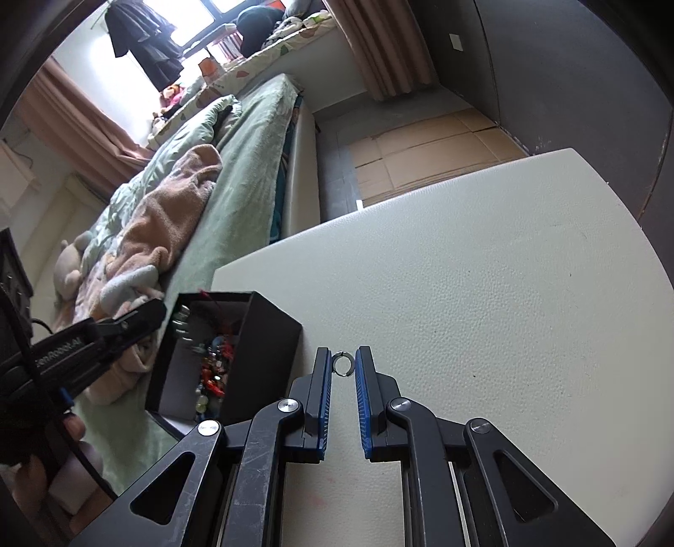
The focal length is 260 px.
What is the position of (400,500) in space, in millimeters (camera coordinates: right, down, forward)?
(35, 123, 112)

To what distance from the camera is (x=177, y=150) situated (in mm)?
569

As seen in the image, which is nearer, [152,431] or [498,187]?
[498,187]

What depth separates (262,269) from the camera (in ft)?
0.825

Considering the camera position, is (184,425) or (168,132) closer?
(184,425)

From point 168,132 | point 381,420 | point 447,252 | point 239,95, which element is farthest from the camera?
point 168,132

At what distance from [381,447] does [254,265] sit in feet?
0.762

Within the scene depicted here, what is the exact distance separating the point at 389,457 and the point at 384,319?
0.372ft

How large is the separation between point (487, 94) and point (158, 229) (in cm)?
121.5

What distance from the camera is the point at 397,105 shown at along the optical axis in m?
1.150

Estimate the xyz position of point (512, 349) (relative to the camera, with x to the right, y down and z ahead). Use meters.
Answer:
(0.101, 0.035, 0.126)

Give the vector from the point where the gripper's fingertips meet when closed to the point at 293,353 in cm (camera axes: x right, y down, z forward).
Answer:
(-3.7, 1.2, 6.0)

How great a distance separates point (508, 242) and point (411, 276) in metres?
0.077

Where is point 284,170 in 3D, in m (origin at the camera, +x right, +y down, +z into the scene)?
(-0.157, -0.333, 0.660)

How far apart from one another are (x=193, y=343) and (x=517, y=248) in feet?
0.904

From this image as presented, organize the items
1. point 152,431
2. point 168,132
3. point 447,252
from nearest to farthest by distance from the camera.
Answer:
point 447,252 < point 152,431 < point 168,132

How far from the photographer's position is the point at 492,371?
12.7 cm

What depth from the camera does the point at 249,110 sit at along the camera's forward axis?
2.342 feet

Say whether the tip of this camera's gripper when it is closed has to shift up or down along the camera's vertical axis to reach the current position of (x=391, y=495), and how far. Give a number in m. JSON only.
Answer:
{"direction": "down", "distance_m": 0.085}

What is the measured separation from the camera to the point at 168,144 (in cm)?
64.6

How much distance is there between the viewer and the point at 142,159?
4.067 feet

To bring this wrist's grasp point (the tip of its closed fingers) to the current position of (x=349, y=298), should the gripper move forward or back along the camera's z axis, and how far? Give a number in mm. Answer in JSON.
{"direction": "forward", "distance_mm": 64}

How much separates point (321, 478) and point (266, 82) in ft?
5.115

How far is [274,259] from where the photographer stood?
0.821 feet

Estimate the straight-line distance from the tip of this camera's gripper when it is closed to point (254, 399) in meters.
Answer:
0.067

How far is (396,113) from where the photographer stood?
1106mm

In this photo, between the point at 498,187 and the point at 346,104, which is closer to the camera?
the point at 498,187
